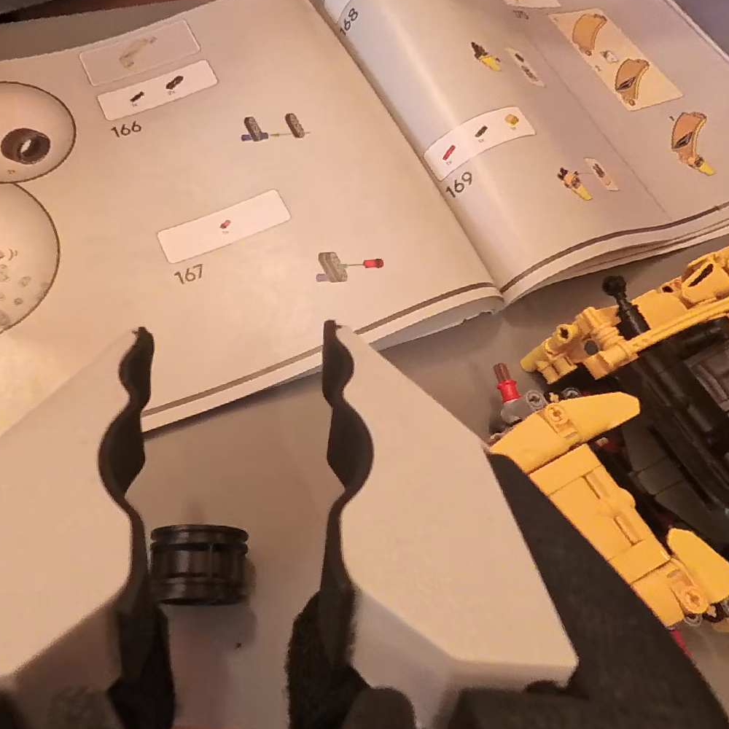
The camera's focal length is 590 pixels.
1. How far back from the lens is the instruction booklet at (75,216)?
Roughly 22.1cm.
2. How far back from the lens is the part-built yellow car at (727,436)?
Roughly 22.5cm.
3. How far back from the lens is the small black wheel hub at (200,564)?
Roughly 16.0cm.
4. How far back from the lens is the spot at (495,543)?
Roughly 8.2cm.
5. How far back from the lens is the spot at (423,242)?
Roughly 25.0cm.
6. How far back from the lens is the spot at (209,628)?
Roughly 17.7cm.
